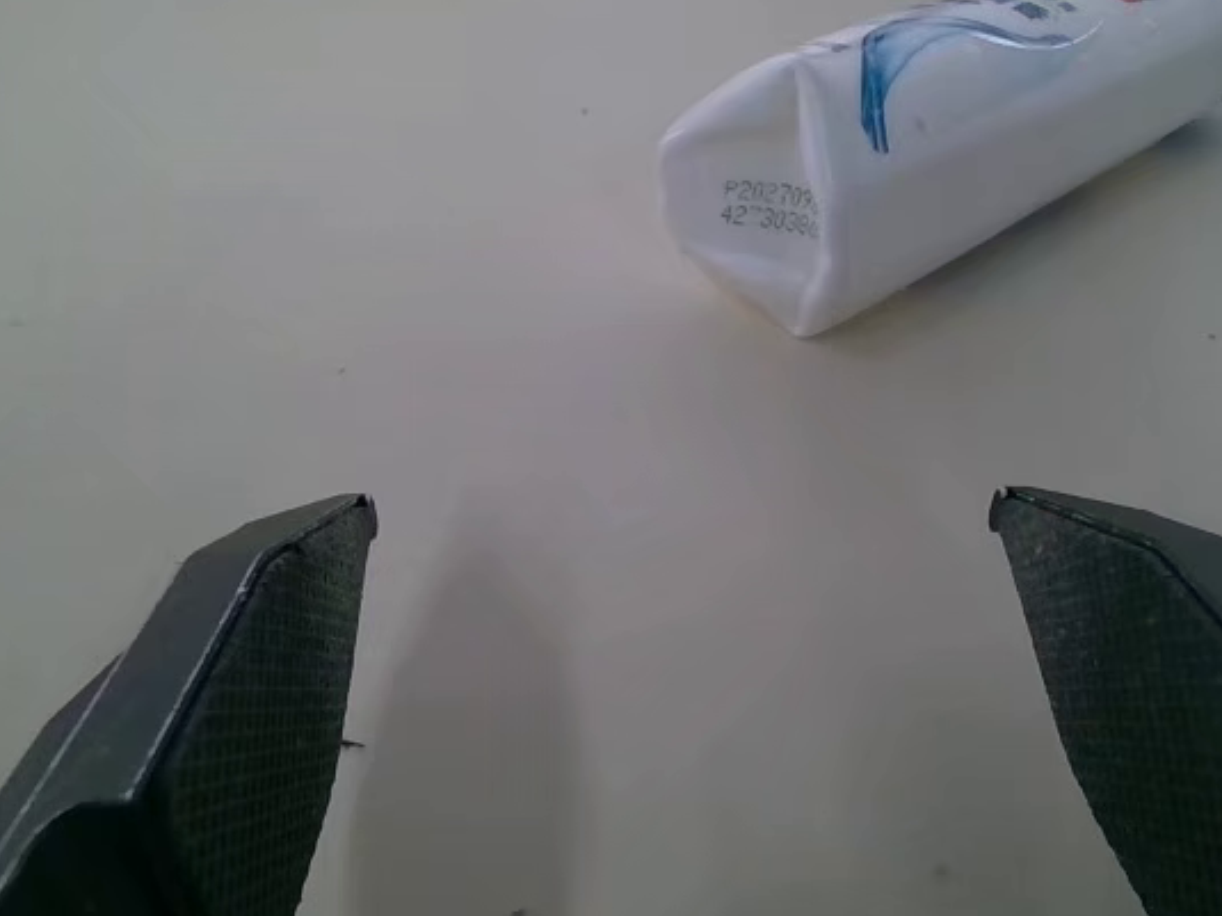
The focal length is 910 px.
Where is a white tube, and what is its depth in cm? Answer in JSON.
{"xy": [955, 129], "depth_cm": 13.8}
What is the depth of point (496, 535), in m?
0.123
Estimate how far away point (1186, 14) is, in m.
0.163
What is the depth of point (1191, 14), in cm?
16.3
